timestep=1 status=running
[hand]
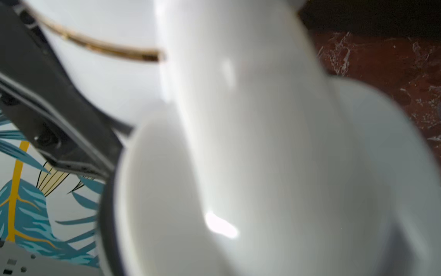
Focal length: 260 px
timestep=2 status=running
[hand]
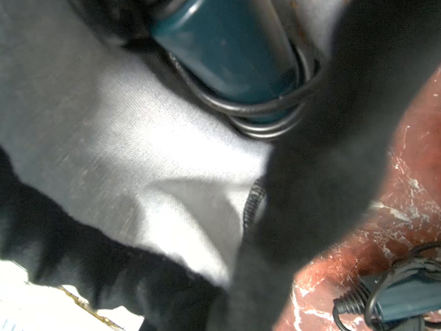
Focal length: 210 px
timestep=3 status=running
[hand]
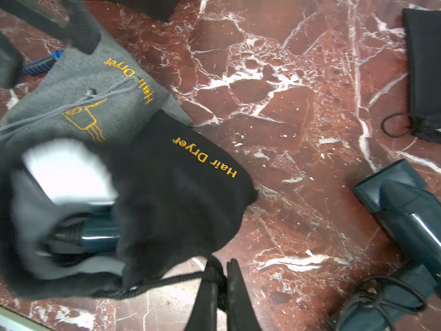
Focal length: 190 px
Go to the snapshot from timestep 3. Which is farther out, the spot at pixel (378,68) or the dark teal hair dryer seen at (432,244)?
The spot at pixel (378,68).
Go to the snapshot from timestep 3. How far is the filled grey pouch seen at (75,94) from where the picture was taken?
It's 23.9cm away.
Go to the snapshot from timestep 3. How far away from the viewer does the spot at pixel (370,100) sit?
The camera is 31.7cm from the spot at pixel (370,100).
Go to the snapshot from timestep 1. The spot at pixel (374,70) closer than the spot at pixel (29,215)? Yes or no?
yes
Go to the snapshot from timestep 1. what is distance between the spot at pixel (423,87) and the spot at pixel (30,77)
Estimated: 44.8cm.
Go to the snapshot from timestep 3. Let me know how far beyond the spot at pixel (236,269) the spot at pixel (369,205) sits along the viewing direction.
Roughly 17.3cm farther from the camera.
